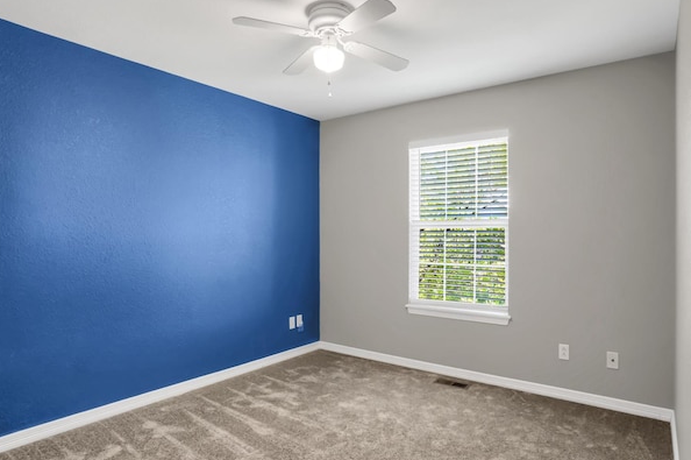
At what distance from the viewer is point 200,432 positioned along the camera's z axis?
280 centimetres

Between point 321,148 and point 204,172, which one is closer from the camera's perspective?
point 204,172

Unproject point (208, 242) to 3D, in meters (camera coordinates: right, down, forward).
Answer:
(-1.18, 0.11, 3.78)

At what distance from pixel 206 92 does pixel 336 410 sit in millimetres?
2775

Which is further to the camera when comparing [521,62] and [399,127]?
[399,127]

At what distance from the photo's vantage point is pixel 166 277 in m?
3.46

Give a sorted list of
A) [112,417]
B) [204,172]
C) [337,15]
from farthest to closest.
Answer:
1. [204,172]
2. [112,417]
3. [337,15]

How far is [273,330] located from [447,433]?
210 cm

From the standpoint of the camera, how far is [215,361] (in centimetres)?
382

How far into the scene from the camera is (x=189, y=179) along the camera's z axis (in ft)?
11.9

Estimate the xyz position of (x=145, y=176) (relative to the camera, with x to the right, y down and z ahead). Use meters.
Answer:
(-1.51, -0.41, 3.33)

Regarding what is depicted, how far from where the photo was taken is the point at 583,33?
274cm

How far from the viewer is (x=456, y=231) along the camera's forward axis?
4.00 metres

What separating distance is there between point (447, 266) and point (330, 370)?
1450 mm

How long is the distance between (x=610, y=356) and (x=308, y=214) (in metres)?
3.03

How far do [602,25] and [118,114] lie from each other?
10.6ft

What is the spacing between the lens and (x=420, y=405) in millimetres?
3231

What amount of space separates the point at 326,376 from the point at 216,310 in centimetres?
113

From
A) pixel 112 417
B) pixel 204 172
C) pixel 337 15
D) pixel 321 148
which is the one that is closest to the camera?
pixel 337 15

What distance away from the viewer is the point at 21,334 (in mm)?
2673

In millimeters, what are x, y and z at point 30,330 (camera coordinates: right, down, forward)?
(-1948, 620, 2714)

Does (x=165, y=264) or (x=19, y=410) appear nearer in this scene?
(x=19, y=410)

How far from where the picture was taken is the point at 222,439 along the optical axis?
2713mm
